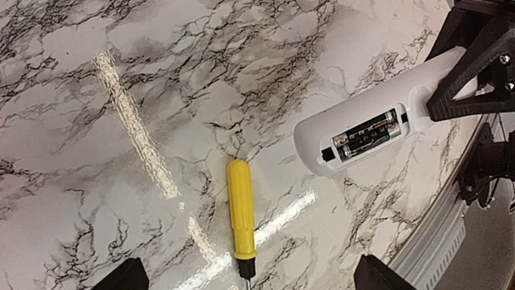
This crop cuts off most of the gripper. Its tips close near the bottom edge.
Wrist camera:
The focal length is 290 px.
The horizontal offset in the image from the tool tip to the screwdriver is 0.8 centimetres to the left.
The TCP, moving up or down in the tool frame to center on the white strip seen at column 188, row 287, needs to go 12.0 centimetres down.
Measured left/right from the fingertips, the white strip seen at column 188, row 287 sits 5.1 centimetres to the left.
The camera sees the screwdriver at a depth of 22.4 centimetres.
The forward distance from the fingertips along the gripper's pointing direction to the white strip seen at column 188, row 287 is 7.4 centimetres.
